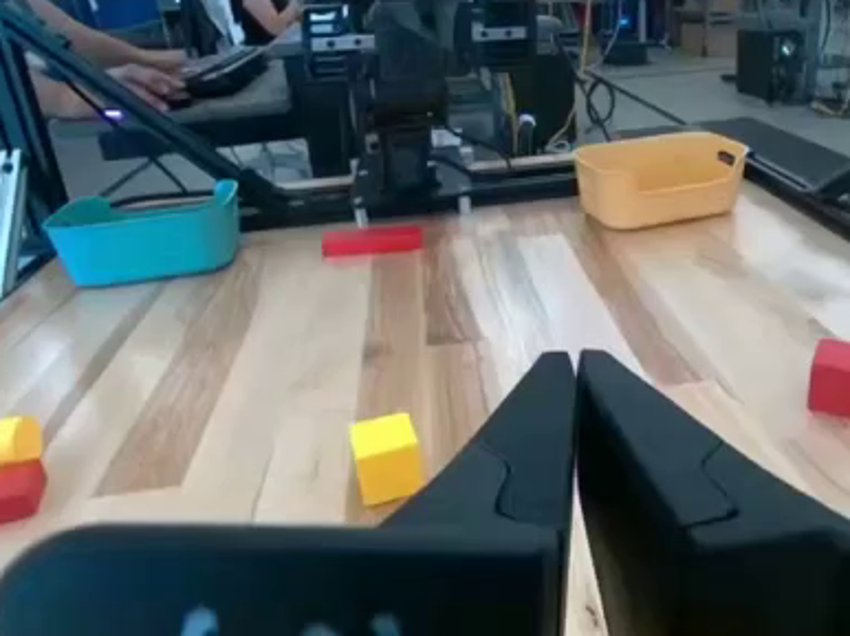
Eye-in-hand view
Prompt: Is the target, the red cube at 842,364, left or right of where the fingers are?
A. left
B. right
Response: B

Prompt: how far in front of the tool tip is the red cube at 842,364, along the approach
A. 192.3 centimetres
B. 95.9 centimetres
C. 47.8 centimetres
D. 23.9 centimetres
Response: D

